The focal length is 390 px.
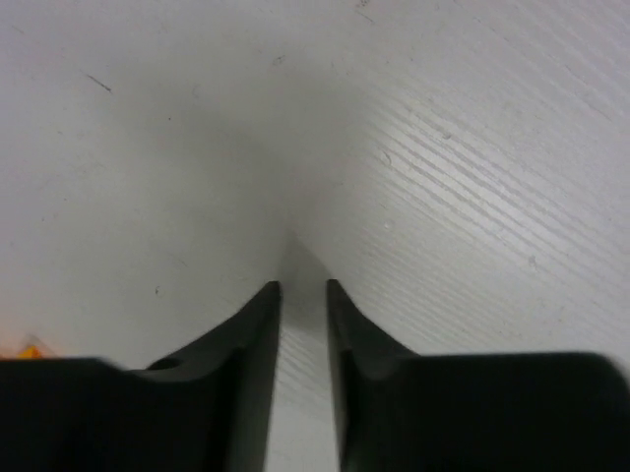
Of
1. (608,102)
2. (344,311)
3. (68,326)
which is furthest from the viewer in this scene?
(68,326)

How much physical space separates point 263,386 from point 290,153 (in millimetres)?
80

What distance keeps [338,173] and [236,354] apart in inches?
3.21

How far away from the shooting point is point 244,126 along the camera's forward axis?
14.1cm

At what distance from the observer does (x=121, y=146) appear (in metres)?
0.146

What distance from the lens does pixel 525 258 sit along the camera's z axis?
143 mm

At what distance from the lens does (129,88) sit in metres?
0.141

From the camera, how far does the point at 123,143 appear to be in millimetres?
146

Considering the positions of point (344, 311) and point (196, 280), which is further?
point (196, 280)

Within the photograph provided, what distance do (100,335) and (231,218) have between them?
79mm

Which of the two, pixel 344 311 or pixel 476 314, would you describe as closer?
pixel 344 311

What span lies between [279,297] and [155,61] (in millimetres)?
97

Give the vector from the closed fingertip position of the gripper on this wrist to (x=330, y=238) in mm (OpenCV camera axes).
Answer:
(10, -19, -1)

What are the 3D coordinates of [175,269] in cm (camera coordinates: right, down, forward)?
(-5.7, 1.2, 15.6)

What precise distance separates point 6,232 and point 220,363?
141mm

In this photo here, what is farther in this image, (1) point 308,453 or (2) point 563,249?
(1) point 308,453

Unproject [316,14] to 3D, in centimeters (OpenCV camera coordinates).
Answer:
(0.0, -7.6, 13.1)

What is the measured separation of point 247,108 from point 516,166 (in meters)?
0.098

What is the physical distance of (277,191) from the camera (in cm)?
14.5

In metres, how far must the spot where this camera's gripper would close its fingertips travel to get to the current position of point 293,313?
0.013

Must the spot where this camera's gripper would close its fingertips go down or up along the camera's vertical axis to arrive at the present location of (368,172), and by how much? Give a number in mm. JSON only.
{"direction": "up", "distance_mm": 43}

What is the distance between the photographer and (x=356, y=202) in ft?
0.472

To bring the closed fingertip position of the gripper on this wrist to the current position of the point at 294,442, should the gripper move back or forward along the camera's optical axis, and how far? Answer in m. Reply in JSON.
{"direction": "forward", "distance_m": 0.020}

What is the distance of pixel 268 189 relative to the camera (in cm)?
14.5

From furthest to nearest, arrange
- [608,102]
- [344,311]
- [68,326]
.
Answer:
[68,326] → [608,102] → [344,311]

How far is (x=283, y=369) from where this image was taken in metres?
0.162

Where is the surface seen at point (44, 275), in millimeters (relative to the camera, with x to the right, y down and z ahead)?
(-114, 15, 161)
